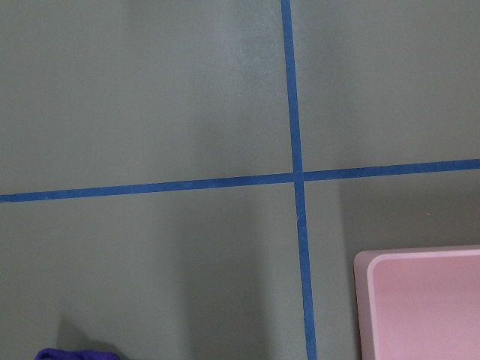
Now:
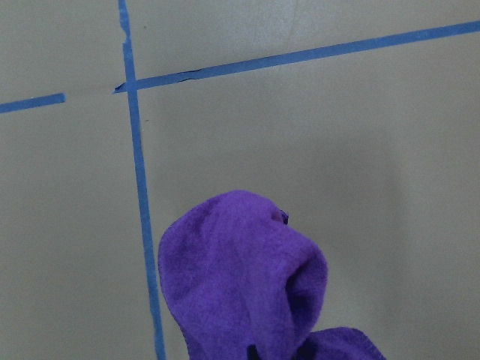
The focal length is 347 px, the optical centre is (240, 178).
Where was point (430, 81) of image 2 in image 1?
[190, 225]
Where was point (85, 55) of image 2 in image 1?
out of view
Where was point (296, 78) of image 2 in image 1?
[87, 210]
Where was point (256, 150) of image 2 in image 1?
[50, 268]
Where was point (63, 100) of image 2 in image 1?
out of view
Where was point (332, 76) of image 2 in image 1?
[115, 211]
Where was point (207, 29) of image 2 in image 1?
[23, 160]
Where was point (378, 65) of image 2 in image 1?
[151, 206]
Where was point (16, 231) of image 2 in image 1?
out of view
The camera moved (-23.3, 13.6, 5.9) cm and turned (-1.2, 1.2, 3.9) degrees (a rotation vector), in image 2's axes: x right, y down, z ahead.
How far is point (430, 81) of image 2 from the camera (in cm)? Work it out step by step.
Same point in image 1: (190, 225)
Lens distortion: small
Without the rotation = (190, 225) rotated by (1.2, -1.2, -3.9) degrees = (186, 221)
Disparity in x = 186 - 430 = -244 px
Pixels from centre = 186 - 240 = -54 px
Depth = (focal length × move right - pixels from centre × move ahead) / disparity = (347 × (-23.3) - (-54) × 5.9) / (-244) = (-8085.1 - (-318.6)) / (-244) = -7766.5 / (-244) = 31.8 cm
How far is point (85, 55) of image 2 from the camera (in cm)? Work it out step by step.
Same point in image 1: out of view, so can't triangulate
Depth by eye ≈ 35.7 cm
